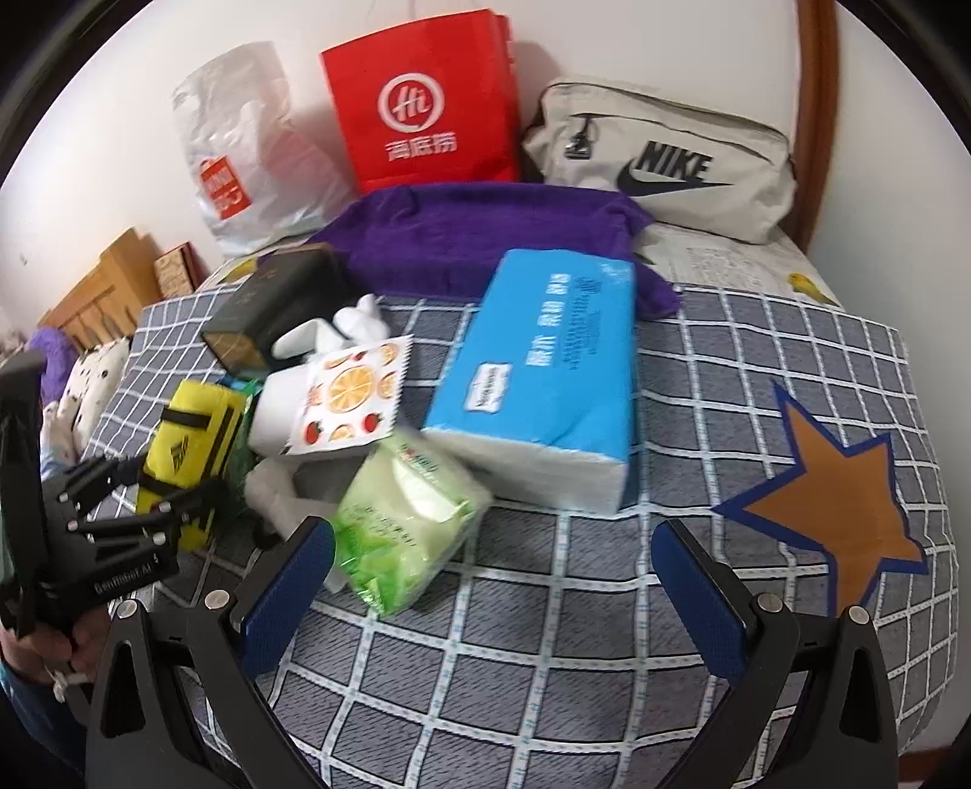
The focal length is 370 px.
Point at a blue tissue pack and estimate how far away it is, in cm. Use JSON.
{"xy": [531, 403], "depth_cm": 15.5}
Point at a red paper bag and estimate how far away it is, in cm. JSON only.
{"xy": [426, 102], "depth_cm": 33.4}
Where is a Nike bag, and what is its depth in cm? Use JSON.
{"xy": [699, 168], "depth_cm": 31.1}
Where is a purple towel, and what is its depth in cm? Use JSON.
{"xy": [433, 239], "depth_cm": 37.2}
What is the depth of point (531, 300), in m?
0.197
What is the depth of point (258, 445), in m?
0.176
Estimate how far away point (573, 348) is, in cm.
17.0
